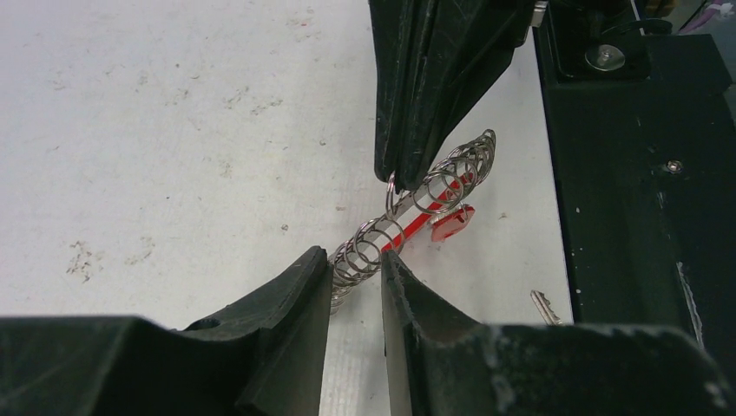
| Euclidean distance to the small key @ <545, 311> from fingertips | 5.9 inches |
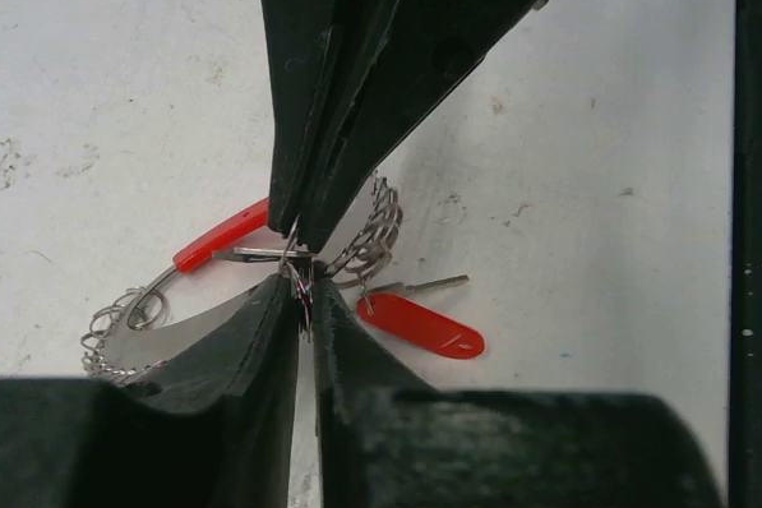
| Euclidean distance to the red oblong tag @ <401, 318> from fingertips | 2.9 inches |
